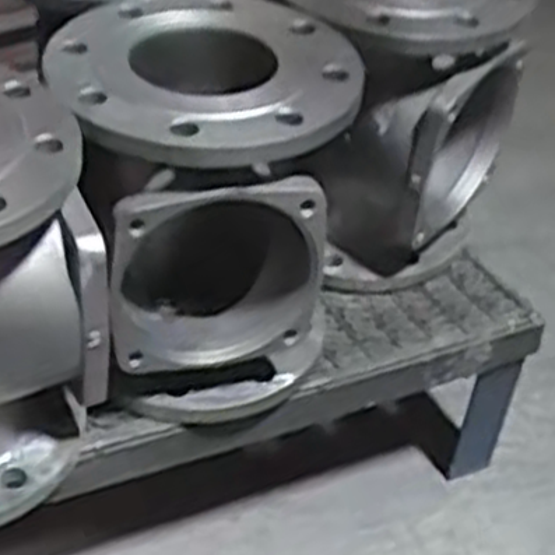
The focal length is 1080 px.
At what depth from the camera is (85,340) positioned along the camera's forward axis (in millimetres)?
682

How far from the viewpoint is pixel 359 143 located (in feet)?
2.919

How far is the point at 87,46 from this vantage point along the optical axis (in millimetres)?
759

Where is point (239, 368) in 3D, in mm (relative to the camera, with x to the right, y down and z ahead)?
(-29, 70, 826)

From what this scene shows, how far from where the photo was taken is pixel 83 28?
776 mm

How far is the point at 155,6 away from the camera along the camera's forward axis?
0.816 metres

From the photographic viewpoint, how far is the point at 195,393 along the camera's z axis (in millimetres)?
825

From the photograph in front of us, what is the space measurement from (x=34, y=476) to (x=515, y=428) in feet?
1.821

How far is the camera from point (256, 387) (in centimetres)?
84.2

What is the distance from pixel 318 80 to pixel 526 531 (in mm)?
511

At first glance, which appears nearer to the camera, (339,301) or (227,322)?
(227,322)

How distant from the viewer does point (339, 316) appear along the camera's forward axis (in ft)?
3.046

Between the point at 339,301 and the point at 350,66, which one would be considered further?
the point at 339,301

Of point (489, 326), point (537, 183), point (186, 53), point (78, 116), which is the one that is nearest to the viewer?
point (78, 116)

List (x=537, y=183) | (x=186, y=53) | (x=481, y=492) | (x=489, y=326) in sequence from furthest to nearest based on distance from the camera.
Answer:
(x=537, y=183)
(x=481, y=492)
(x=489, y=326)
(x=186, y=53)

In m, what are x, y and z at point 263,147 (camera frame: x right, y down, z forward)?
(-0.009, -0.082, 0.689)

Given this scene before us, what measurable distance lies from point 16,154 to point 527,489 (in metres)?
0.649

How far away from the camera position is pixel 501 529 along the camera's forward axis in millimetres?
1019

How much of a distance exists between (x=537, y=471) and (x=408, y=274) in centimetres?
26.8

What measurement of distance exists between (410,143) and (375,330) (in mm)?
168

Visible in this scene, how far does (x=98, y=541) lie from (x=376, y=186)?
0.407 m

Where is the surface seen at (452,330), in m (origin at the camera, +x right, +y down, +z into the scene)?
(0.146, 0.045, 0.921)
